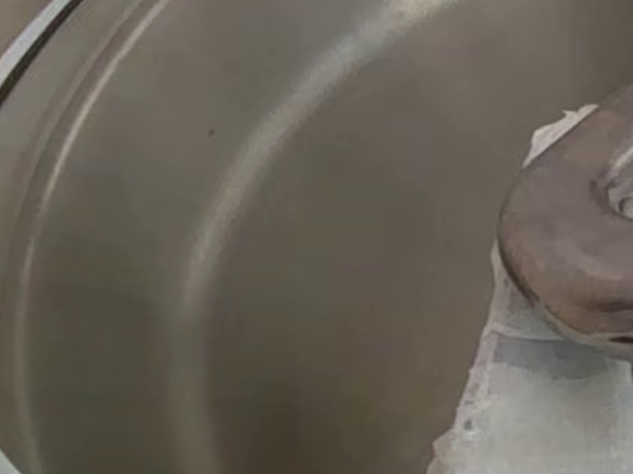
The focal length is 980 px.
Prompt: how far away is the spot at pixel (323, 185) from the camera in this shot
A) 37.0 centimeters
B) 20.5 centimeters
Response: A)

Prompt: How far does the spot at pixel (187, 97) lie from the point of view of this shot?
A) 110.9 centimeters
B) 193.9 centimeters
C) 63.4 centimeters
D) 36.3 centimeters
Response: D)

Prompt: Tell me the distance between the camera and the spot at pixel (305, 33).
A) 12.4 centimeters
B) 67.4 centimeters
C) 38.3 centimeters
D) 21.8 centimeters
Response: C)

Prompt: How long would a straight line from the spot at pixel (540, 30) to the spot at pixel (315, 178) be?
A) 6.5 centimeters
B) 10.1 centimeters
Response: B)

